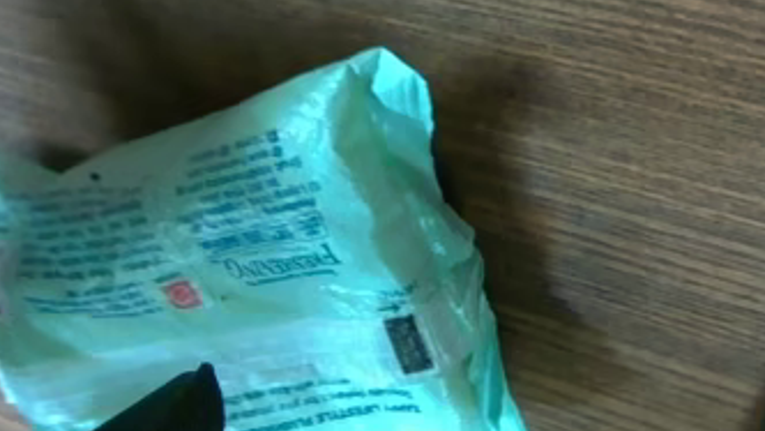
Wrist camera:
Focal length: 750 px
What's the remaining forward stroke to the package at (250, 245) in metres? 0.026 m.
What is the vertical displacement of the package at (250, 245) from the gripper axis in the gripper's frame in metres? Up by 0.007 m.
Based on this wrist cam shot, is the package at (250, 245) left of where the TCP is now? Yes.
